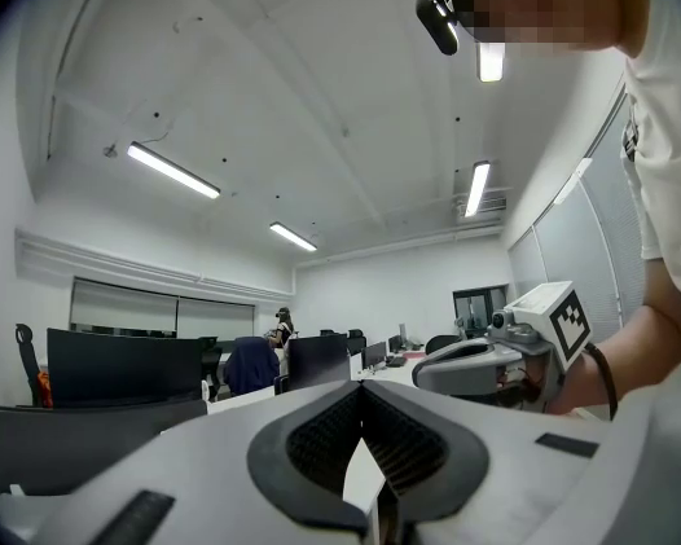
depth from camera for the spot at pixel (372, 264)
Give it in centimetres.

449.0 centimetres

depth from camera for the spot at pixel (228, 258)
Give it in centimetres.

385.8 centimetres

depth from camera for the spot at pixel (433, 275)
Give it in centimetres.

380.4 centimetres

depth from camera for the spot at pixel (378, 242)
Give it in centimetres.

444.0 centimetres

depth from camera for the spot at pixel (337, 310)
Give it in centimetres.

459.1 centimetres

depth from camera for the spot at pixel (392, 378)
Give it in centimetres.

162.7 centimetres

